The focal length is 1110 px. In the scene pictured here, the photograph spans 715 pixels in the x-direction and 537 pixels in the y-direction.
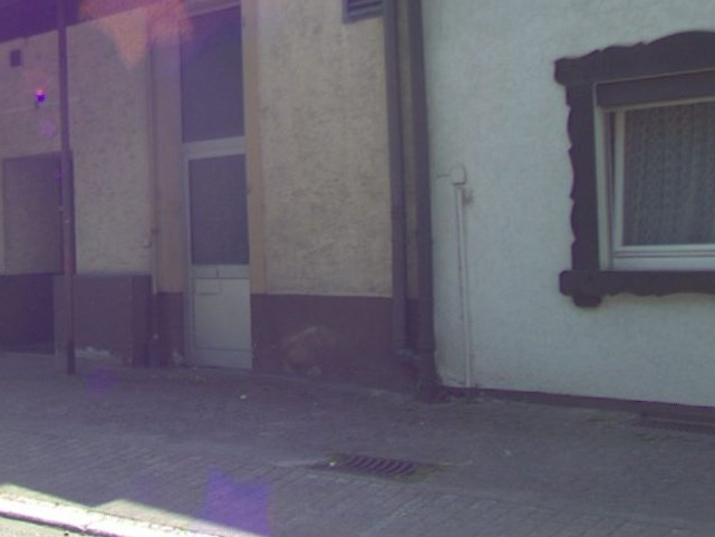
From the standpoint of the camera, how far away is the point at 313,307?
971cm

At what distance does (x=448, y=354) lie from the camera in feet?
29.8

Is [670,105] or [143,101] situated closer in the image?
[670,105]

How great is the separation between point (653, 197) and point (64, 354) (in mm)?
5651

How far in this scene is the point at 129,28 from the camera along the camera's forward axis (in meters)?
10.8

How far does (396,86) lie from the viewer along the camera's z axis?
9.08 m

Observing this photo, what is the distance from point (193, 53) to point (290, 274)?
2.47 metres

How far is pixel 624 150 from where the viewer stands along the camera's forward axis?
859cm

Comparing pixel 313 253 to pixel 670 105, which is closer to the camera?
pixel 670 105

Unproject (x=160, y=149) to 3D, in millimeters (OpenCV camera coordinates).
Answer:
(-1868, -1110, 10646)

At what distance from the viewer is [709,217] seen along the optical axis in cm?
862

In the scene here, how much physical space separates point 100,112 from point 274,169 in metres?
2.33

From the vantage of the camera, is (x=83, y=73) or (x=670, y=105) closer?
(x=670, y=105)

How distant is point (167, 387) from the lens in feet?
30.8

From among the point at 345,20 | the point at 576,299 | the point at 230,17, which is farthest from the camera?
the point at 230,17

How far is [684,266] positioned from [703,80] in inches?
46.5

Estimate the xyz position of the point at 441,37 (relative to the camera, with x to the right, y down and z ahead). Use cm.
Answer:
(62, -174, 904)

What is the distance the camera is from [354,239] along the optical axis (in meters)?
9.53

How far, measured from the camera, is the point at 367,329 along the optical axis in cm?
945

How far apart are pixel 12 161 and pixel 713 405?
7600 millimetres

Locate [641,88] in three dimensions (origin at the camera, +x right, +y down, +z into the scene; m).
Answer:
(1.84, -1.19, 8.24)

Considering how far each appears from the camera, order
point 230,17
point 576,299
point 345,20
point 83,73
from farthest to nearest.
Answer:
point 83,73 → point 230,17 → point 345,20 → point 576,299

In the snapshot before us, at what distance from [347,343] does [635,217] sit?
2368 millimetres
